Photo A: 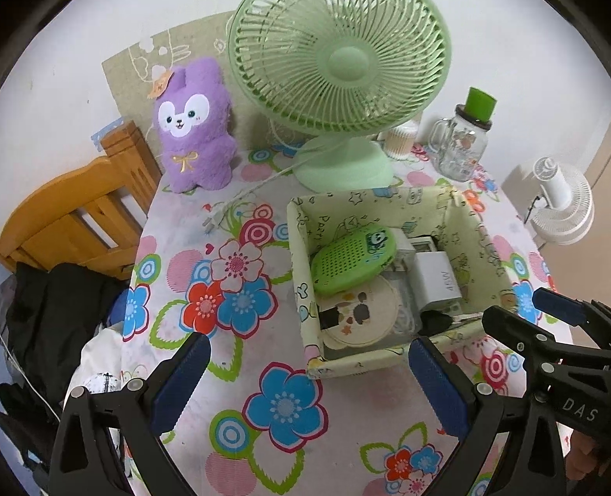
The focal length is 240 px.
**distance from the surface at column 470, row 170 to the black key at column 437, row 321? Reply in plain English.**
approx 31.6 cm

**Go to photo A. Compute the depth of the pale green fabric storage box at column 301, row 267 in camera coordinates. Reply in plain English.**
It's roughly 17.9 cm from the lens.

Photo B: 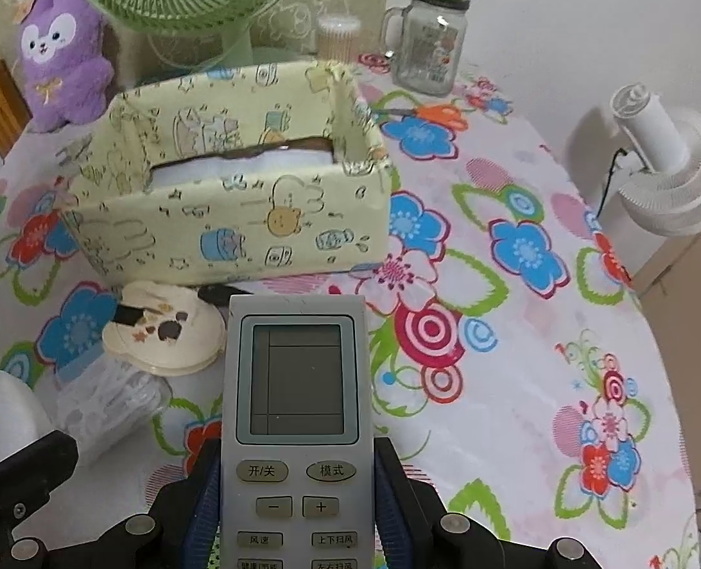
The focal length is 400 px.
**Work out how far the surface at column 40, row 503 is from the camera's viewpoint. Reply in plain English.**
It's 7.5 cm away.

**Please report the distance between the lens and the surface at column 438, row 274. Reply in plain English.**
Somewhere near 29.8 cm.

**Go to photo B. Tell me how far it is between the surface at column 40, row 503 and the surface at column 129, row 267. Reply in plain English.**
Just about 18.4 cm.

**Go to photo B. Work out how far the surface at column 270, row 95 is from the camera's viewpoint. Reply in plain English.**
Around 30.1 cm.

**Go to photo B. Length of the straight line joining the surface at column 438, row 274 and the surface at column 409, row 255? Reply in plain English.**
Best guess: 2.7 cm.

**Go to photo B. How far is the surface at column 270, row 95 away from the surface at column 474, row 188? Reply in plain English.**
About 20.2 cm.

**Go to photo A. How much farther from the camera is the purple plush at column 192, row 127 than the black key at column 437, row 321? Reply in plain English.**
The purple plush at column 192, row 127 is 8.3 cm farther back.

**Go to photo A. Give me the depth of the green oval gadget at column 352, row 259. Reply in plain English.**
It's roughly 21.6 cm from the lens.

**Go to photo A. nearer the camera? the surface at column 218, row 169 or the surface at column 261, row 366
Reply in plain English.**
I'd say the surface at column 261, row 366.

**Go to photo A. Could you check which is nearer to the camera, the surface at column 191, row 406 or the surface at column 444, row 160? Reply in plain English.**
Going with the surface at column 191, row 406.

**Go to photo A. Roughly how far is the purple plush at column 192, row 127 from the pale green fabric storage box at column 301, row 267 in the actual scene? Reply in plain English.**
Just about 27.4 cm.

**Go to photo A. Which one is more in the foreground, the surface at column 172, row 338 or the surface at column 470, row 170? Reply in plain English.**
That would be the surface at column 172, row 338.

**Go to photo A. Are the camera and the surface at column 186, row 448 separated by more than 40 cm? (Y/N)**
N.

